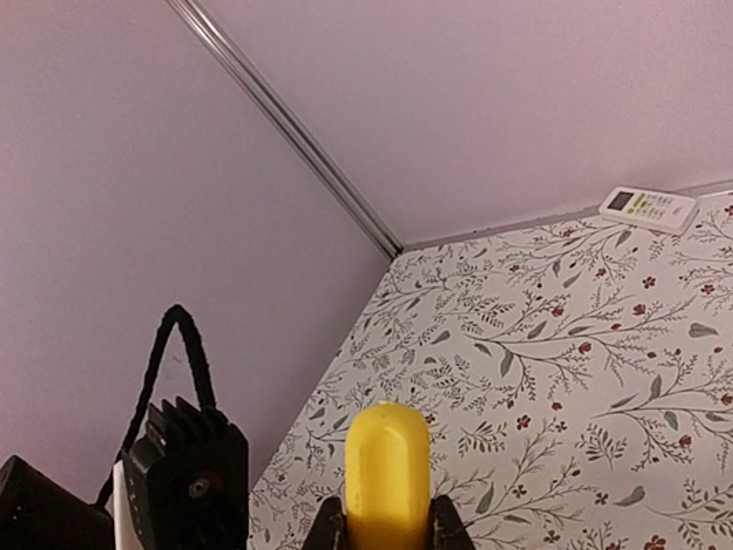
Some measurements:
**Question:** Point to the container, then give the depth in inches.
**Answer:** not in view

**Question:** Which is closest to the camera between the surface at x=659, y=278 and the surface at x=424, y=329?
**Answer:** surface at x=659, y=278

